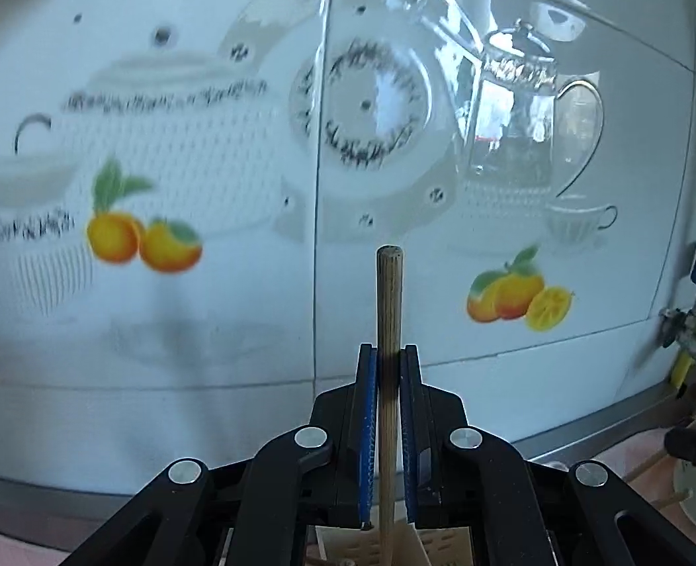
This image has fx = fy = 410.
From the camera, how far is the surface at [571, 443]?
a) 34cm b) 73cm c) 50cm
a) 34cm
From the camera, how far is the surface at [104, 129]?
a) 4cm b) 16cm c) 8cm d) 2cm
b) 16cm
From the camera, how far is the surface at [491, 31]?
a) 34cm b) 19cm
b) 19cm
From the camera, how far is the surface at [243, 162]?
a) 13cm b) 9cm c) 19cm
c) 19cm
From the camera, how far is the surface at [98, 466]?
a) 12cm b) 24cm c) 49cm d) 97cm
b) 24cm
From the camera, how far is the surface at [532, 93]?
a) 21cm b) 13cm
a) 21cm
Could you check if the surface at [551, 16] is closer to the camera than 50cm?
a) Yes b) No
a) Yes
